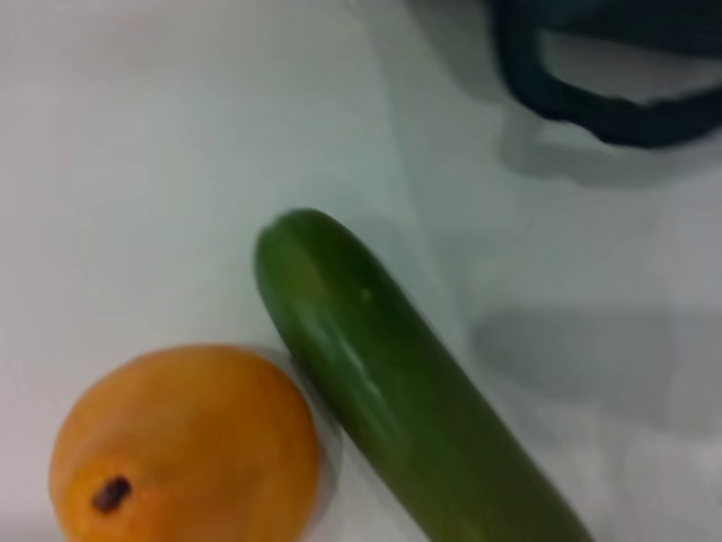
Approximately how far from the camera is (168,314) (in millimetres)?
258

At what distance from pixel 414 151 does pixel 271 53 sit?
2.87 inches

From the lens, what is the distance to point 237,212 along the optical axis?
0.271 m

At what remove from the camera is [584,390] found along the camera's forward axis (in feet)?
0.920

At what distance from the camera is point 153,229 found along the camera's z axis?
10.38 inches

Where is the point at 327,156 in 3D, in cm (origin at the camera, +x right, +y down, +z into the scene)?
(-1.7, -4.9, 28.3)

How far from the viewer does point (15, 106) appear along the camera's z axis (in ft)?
0.869

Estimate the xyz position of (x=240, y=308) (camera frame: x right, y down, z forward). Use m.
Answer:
(-0.049, 0.014, 0.263)

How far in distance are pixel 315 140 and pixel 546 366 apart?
0.133 meters

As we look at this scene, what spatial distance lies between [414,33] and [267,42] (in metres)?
0.065

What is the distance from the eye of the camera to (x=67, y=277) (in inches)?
10.01

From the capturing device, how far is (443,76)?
30.1cm

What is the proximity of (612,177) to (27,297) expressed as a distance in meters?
0.244

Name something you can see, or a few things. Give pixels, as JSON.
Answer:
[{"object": "bag", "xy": [598, 107]}, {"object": "cucumber", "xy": [395, 395]}]

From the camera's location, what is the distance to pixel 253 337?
26.0 centimetres
